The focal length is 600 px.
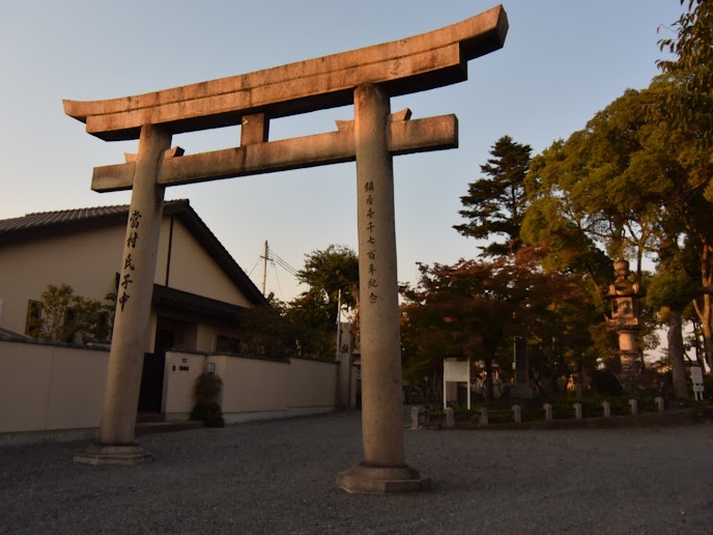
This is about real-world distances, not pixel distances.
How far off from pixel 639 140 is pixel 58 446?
20265 mm

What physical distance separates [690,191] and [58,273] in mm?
21358

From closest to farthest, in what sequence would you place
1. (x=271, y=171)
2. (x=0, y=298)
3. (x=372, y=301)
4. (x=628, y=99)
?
1. (x=372, y=301)
2. (x=271, y=171)
3. (x=0, y=298)
4. (x=628, y=99)

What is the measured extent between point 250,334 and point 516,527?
15.7m

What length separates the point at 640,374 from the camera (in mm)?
21569

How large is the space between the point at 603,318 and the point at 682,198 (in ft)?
29.1

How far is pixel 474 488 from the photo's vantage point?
6.92 meters

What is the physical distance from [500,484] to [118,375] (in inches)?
217

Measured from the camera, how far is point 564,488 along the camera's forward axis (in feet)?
22.8

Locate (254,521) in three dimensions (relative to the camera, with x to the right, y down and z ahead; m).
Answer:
(-0.88, 2.19, 5.14)

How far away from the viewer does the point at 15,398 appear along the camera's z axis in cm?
1002

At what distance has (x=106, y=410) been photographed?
867 cm

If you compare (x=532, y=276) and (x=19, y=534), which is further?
(x=532, y=276)

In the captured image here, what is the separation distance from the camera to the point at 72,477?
7233 millimetres

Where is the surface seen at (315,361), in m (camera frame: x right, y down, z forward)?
(-1.49, 3.41, 21.71)

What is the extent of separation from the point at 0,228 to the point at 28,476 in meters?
8.95

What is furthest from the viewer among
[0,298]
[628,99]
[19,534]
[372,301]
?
[628,99]

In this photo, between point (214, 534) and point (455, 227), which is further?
point (455, 227)

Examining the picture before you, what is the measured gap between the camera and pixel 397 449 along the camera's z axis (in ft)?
22.1

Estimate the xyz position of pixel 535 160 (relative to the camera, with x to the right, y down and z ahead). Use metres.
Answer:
(7.70, -4.62, 25.70)

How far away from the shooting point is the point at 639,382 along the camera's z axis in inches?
816

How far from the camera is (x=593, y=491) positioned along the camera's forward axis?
22.2 feet
